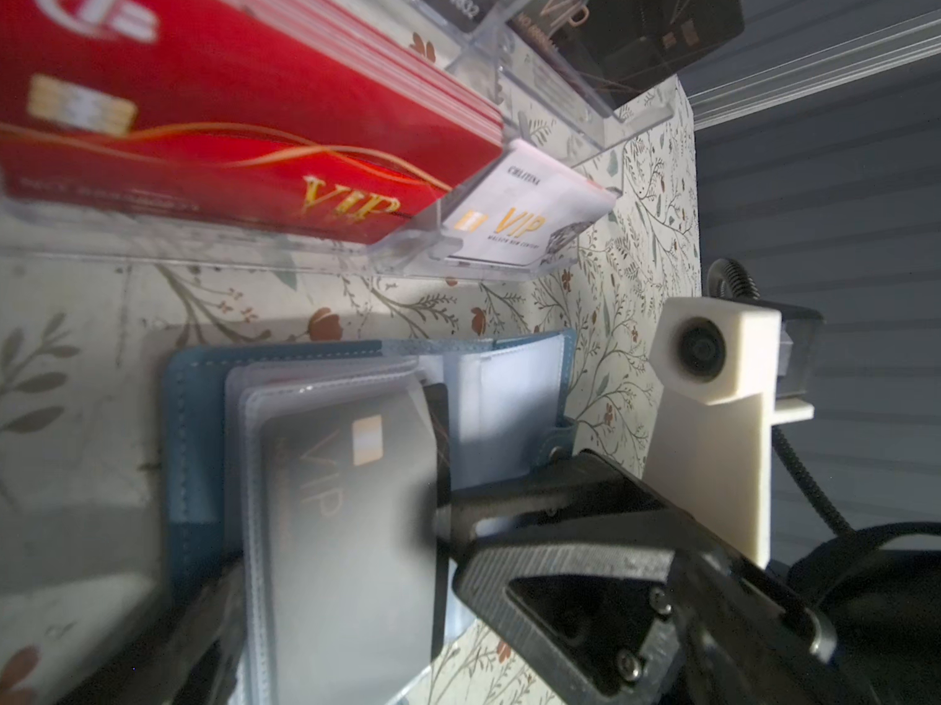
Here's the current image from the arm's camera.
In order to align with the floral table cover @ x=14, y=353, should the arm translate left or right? Left.
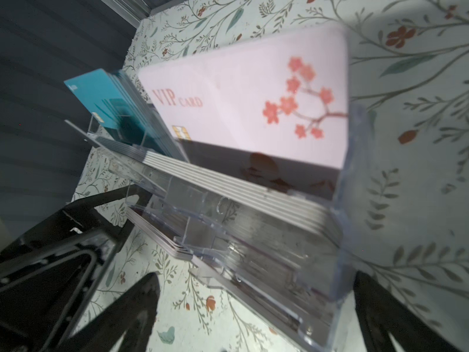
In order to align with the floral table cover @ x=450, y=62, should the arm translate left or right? Right.
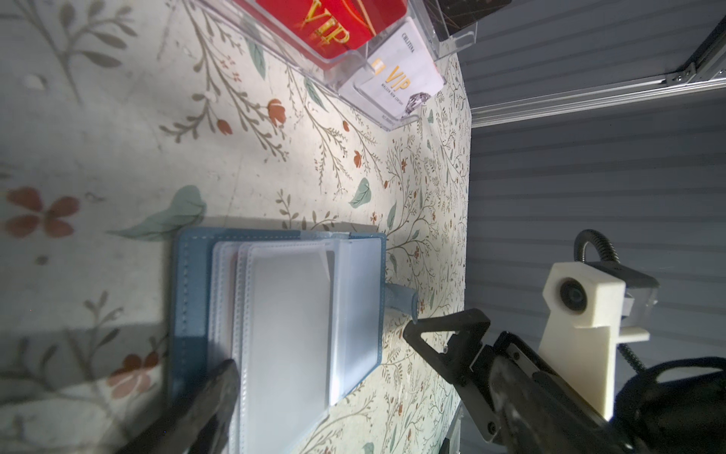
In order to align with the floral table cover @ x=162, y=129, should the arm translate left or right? Left.
